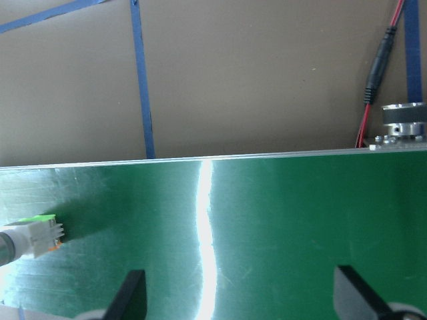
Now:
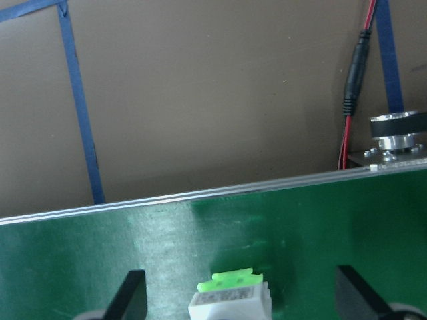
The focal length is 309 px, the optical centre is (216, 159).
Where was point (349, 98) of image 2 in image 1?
[370, 88]
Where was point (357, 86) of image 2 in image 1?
[378, 77]
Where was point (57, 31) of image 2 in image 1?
[128, 16]
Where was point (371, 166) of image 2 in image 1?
[370, 146]
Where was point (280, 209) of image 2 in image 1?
[290, 175]
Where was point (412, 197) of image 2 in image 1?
[403, 175]
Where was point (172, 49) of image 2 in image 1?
[220, 36]
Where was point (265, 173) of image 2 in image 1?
[289, 149]
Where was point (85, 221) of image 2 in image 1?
[139, 170]
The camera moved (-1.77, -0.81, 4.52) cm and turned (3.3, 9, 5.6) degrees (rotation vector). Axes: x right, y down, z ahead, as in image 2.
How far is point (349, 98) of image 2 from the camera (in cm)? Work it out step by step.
Match in image 1: (370, 88)
Lens distortion: small
With the camera's turn undone = (370, 88) rotated by (-3.3, -9, -5.6) degrees = (306, 99)
Shift in x = 306 − 349 = -43 px
Pixels from centre = 306 − 216 = 90 px
Depth = (focal length × move right − pixels from centre × move ahead) / shift = (309 × (-1.77) − 90 × 4.52) / (-43) = (-546.93 − 406.8) / (-43) = -953.73 / (-43) = 22.2 cm
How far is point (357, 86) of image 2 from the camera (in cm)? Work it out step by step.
Match in image 1: (378, 77)
Lens distortion: small
With the camera's turn undone = (378, 77) rotated by (-3.3, -9, -5.6) degrees = (312, 88)
Shift in x = 312 − 357 = -45 px
Pixels from centre = 312 − 216 = 96 px
Depth = (focal length × move right − pixels from centre × move ahead) / shift = (309 × (-1.77) − 96 × 4.52) / (-45) = (-546.93 − 433.92) / (-45) = -980.85 / (-45) = 21.8 cm
